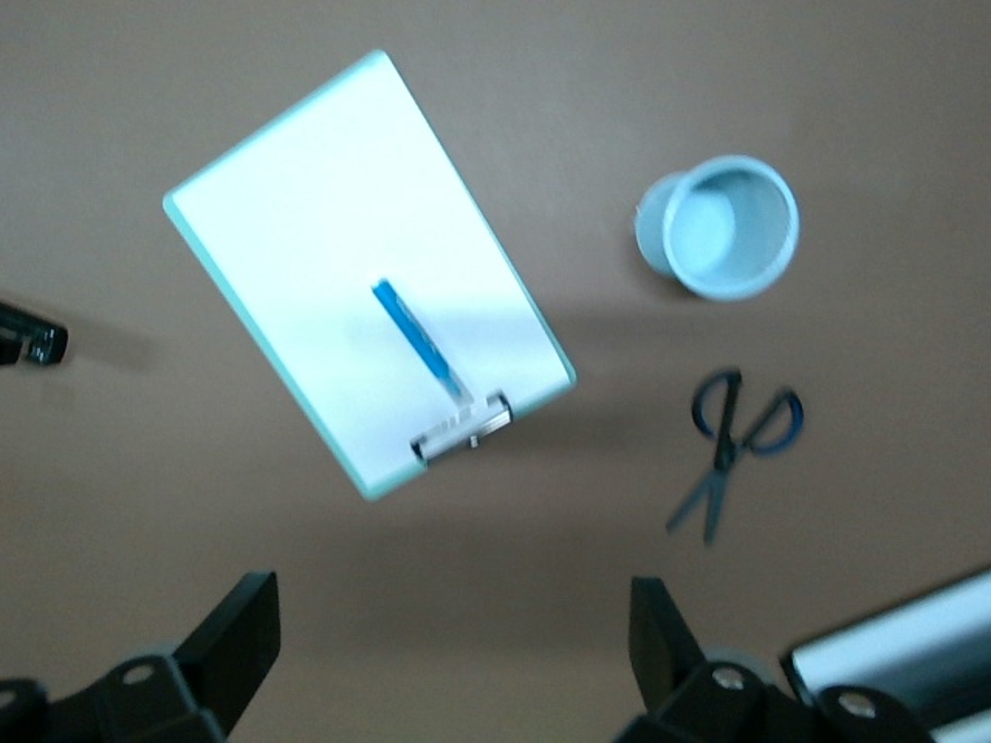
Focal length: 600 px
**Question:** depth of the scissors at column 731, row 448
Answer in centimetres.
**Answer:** About 53.0 cm from the camera.

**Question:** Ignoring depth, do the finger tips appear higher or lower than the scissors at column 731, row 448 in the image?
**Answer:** The finger tips are lower in the image.

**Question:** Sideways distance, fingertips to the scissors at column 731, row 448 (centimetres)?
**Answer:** Something like 22.0 cm to the right.

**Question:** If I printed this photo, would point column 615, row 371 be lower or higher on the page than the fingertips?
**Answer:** In the photo, point column 615, row 371 appears higher than the fingertips.

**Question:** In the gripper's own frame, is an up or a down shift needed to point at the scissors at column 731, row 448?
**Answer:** You'd move down.

